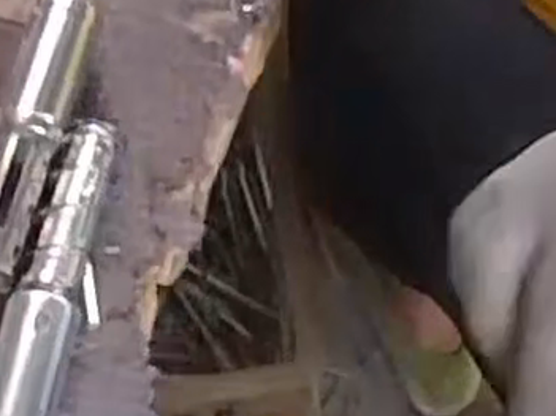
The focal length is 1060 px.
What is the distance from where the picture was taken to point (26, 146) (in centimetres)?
42.0

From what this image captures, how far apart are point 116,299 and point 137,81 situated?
10.2 centimetres

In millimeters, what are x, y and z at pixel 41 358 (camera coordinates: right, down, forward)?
(-80, 51, 371)

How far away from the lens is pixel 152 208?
42.2cm

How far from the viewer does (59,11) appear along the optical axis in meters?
0.439

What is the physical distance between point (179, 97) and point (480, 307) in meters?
0.180

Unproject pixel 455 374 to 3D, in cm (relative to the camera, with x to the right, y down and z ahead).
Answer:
(15.3, 14.3, 90.6)

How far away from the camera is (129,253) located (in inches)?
16.24

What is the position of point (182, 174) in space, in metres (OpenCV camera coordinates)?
(-0.038, -0.013, 0.431)

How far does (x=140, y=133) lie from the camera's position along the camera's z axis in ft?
1.446

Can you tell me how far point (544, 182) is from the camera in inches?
12.82

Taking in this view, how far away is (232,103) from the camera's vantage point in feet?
1.474

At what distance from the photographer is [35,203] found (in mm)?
415

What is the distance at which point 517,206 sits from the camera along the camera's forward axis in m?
0.327
